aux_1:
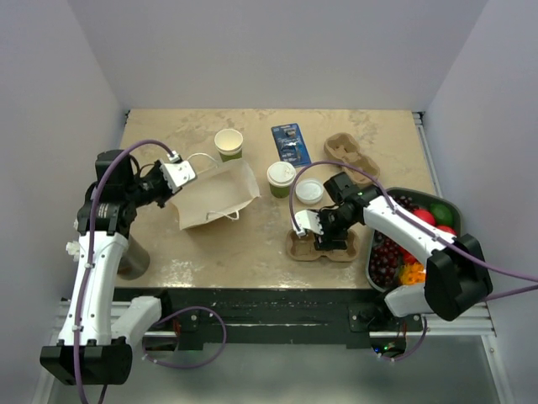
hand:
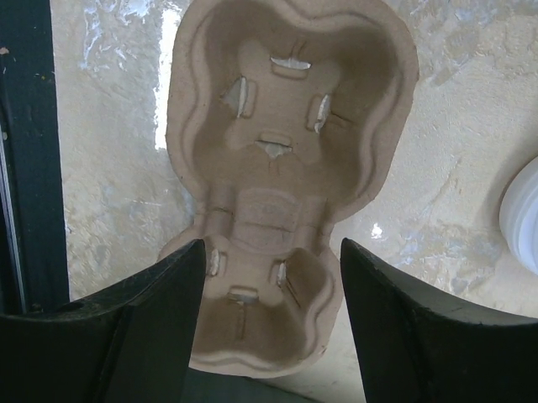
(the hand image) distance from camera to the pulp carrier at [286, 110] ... 18.6 cm
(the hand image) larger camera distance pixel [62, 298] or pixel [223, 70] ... pixel [62, 298]
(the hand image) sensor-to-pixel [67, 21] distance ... 16.3 cm
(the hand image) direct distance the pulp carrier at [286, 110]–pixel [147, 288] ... 13.0 cm
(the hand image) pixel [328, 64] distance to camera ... 17.2 cm
